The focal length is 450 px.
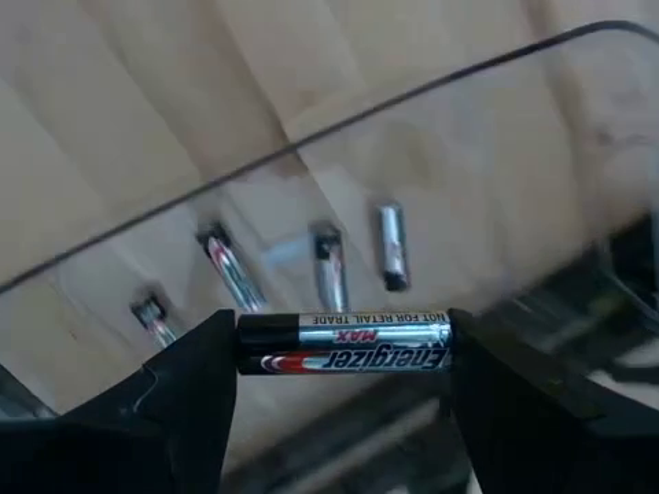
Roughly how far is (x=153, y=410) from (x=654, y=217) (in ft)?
1.011

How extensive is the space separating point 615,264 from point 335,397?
0.183 m

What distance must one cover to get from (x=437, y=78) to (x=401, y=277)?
0.338 ft

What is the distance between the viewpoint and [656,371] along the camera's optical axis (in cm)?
28.8

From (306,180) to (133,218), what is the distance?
88mm

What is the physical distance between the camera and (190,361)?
74mm

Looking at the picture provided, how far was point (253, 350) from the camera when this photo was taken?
0.095 m

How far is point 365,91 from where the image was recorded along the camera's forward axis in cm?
21.8

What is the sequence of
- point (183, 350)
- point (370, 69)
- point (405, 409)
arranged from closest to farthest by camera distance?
1. point (183, 350)
2. point (370, 69)
3. point (405, 409)

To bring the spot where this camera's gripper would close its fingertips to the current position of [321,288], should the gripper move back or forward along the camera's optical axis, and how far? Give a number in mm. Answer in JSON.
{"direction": "forward", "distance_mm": 137}

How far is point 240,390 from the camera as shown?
259 mm

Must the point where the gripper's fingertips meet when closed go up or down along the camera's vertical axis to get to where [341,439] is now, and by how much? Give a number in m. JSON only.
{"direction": "down", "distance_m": 0.099}

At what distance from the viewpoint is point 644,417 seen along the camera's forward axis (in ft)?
0.196

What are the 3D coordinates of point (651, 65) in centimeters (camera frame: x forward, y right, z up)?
(24.2, 16.6, 9.4)

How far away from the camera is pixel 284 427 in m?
0.272

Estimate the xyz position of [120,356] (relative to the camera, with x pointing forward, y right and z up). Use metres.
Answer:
(0.239, -0.116, -0.061)

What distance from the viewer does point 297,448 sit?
27.4cm

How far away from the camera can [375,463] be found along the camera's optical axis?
27.7cm

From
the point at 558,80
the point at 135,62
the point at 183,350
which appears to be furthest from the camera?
the point at 558,80

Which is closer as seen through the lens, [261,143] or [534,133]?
[261,143]

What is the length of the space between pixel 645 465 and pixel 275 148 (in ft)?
0.629

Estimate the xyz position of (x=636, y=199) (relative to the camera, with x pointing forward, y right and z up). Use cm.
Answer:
(26.9, 17.7, 2.7)

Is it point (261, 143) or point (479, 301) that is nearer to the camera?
point (261, 143)

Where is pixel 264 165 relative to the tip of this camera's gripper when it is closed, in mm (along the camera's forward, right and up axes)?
(110, -36, 59)

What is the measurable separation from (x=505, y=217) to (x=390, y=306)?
0.267 feet

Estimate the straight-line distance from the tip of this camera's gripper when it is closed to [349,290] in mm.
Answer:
142

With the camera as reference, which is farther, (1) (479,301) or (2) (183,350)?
(1) (479,301)
